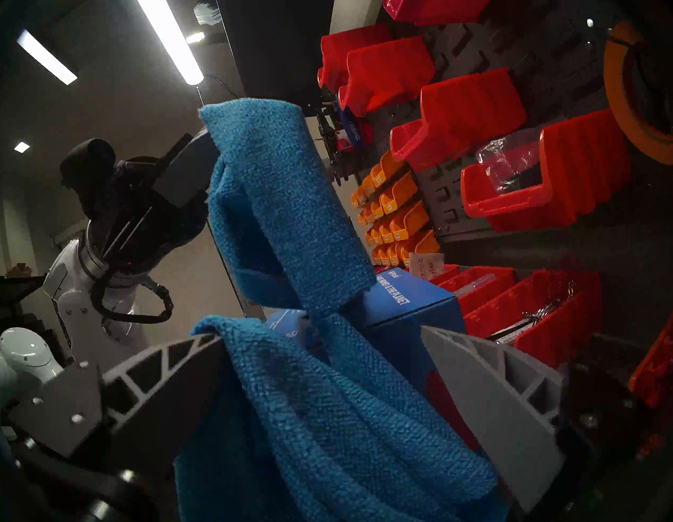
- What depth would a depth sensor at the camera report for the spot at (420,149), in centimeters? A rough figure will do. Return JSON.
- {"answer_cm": 29}
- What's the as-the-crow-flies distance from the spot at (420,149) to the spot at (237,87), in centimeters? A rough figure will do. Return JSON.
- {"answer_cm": 270}
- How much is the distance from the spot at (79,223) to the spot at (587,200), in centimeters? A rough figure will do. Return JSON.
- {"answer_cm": 355}
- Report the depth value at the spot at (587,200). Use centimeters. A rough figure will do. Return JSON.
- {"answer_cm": 17}
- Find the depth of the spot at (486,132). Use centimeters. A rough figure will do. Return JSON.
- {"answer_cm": 28}
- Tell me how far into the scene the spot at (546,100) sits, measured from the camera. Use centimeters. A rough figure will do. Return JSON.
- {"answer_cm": 25}
